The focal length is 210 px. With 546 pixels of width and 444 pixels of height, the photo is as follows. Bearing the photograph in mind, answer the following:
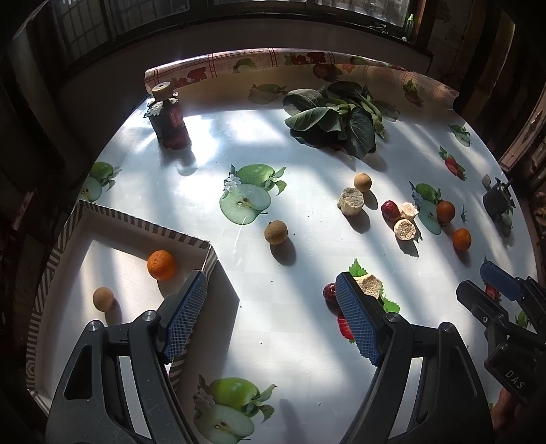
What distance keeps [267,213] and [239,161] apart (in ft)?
0.303

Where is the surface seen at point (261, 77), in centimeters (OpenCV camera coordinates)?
(-2.1, -32.4, 38.8)

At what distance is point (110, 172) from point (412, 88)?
741mm

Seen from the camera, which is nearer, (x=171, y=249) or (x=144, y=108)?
(x=171, y=249)

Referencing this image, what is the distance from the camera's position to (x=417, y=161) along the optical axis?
11.56 inches

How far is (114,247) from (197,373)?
0.178m

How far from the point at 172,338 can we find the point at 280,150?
27.4 cm

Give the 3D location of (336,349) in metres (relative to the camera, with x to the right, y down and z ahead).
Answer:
(0.065, 0.123, 0.171)

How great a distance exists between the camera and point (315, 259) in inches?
8.46

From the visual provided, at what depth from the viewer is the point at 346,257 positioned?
0.708ft

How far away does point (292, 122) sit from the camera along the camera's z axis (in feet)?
0.963

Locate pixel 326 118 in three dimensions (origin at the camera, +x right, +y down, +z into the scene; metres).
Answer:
(0.080, -0.151, 0.269)

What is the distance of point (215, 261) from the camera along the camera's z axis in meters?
0.205

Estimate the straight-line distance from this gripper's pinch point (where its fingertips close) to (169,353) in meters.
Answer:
0.080

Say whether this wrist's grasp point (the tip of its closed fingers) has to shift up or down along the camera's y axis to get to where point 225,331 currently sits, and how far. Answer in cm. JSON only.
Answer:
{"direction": "down", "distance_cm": 7.0}

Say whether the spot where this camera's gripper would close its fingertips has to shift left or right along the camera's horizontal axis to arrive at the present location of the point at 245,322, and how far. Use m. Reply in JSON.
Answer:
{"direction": "left", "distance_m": 0.023}

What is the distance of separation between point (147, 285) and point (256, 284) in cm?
12.1

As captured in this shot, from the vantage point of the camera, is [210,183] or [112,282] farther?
[210,183]

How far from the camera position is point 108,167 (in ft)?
0.879

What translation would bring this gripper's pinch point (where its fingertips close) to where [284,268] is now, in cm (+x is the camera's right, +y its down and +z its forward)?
(1.4, 1.1, 8.0)

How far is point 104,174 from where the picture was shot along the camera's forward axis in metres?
0.261

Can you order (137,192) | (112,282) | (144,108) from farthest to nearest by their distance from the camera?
(144,108) > (137,192) > (112,282)

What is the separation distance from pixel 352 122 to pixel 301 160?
4.85 inches

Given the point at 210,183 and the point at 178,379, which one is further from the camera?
the point at 210,183

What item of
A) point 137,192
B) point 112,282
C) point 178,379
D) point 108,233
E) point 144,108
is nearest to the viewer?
point 178,379

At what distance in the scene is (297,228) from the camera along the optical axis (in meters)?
0.231

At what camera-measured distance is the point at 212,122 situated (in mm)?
326
